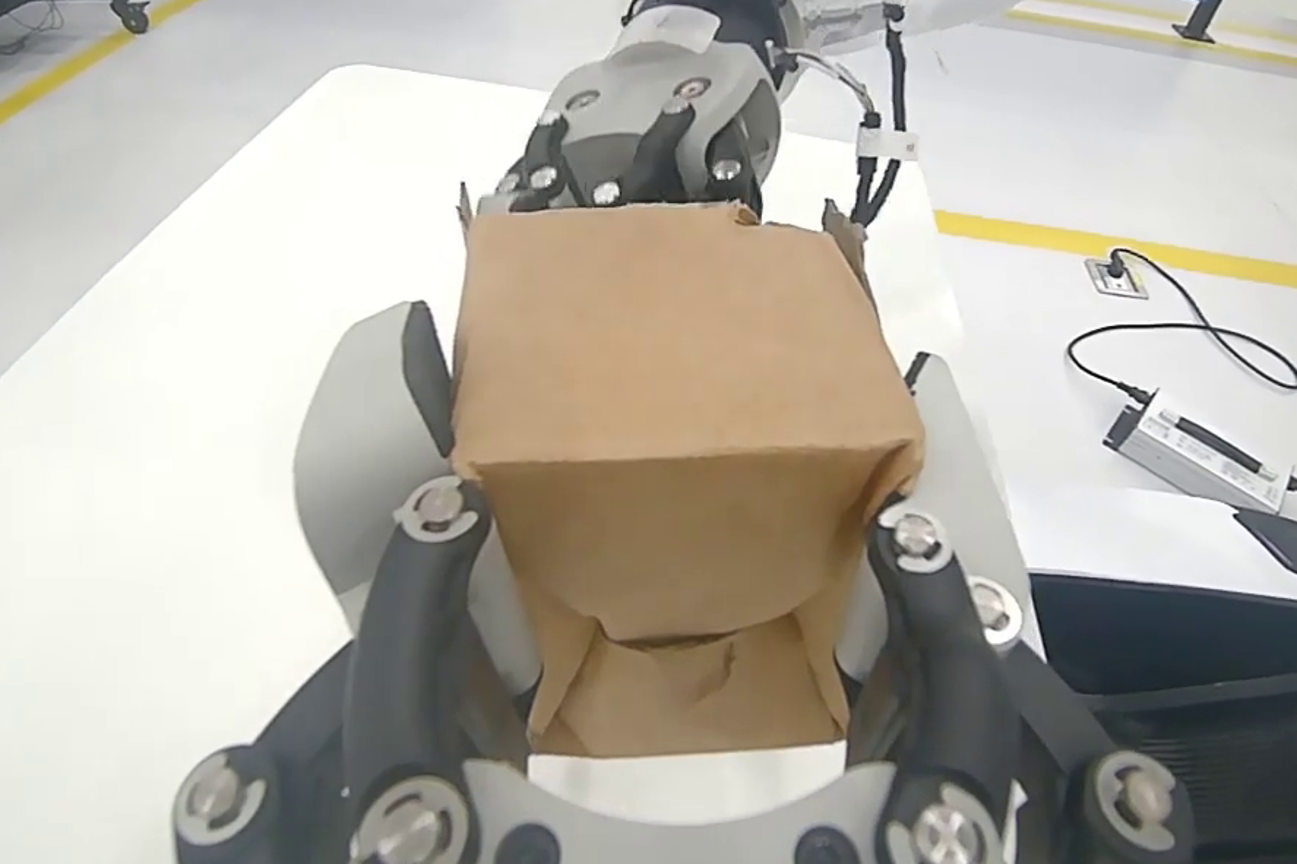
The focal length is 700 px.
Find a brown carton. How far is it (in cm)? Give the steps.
Location: (685, 411)
Opposite edges: (480, 480), (910, 480)
Span in pixels = 910 - 480 = 430 px
Physical span: about 5.9 cm
Distance = focal length * physical span / span in pixels = 700 * 5.9 / 430 = 9.6 cm
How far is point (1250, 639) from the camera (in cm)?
63.3
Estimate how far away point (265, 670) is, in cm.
30.2
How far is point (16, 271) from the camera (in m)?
1.308
